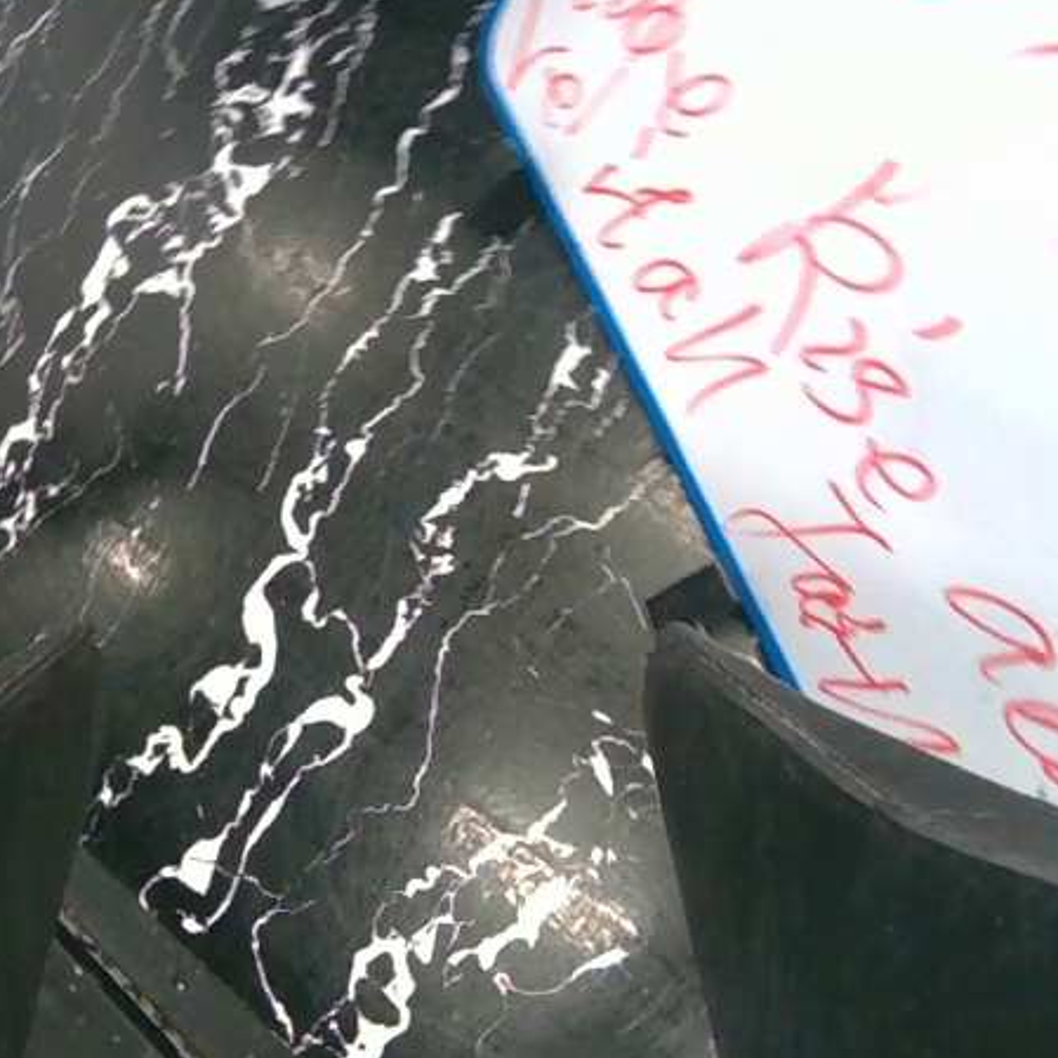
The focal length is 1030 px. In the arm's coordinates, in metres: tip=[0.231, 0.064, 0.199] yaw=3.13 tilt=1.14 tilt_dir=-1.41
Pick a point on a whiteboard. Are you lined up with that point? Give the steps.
Whiteboard: at (962, 189)
Spot straight below the gripper: (565, 698)
Gap right in the picture ≈ 0.107 m
Gap up in the picture ≈ 0.093 m
Picture right, in the arm's axes = (cos(yaw), sin(yaw)) = (cos(3.13), sin(3.13)) = (-1.000, 0.012)
Picture up, in the arm's axes = (-sin(yaw), cos(yaw)) = (-0.012, -1.000)
Move = gap right · picture right + gap up · picture up = 0.107 · (-1.000, 0.012) + 0.093 · (-0.012, -1.000) = (-0.108, -0.092) m
Goal = tip + move = (0.231, 0.064) + (-0.108, -0.092) = (0.123, -0.028) m
Distance to move = √((-0.108)² + (-0.092)²) = 0.142 m
Lined up (within 0.02 m)? 0.142 ≥ 0.02, so no
